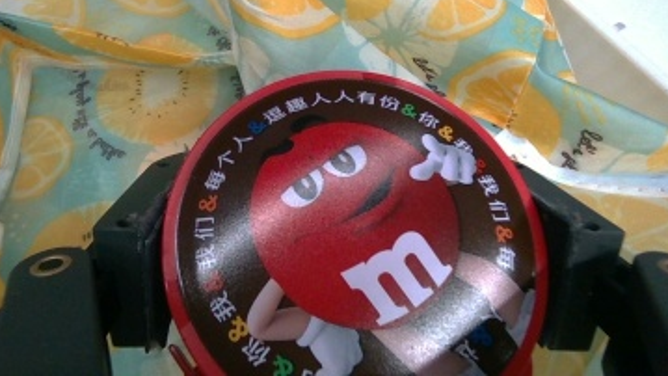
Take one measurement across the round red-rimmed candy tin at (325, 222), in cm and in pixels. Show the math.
Real span ≈ 6.7 cm
Edges: (164, 224), (538, 221)
Span in the image = sqrt((538 - 164)^2 + (224 - 221)^2) = 374 px
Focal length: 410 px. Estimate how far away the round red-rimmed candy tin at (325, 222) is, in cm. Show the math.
Depth = focal length * real span / span in the image = 410 * 6.7 / 374 = 7.3 cm
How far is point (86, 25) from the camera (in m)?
0.16
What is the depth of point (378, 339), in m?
0.06
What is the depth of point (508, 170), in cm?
7.6
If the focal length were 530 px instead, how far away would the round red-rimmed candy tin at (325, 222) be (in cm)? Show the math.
Depth = focal length * real span / span in the image = 530 * 6.7 / 374 = 9.5 cm
